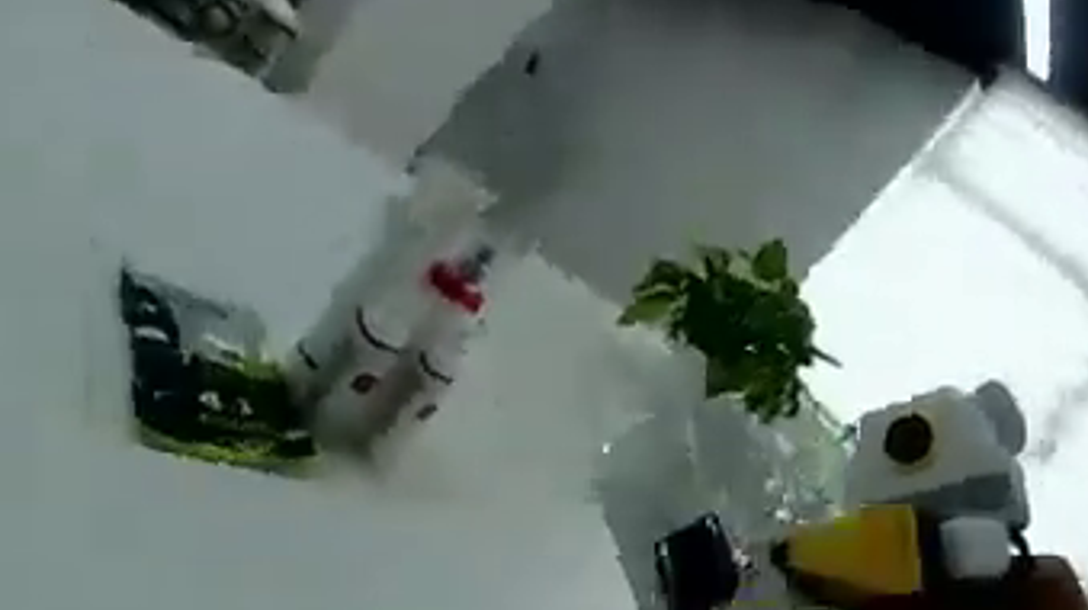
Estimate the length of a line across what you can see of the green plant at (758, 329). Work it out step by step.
Physical size: about 31.2 cm
Edge pixels: (675, 261), (804, 367)
Size in the image = sqrt((804 - 675)^2 + (367 - 261)^2) = 167 px
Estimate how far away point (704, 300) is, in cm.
117.8
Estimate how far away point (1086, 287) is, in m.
1.861
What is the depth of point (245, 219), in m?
0.592
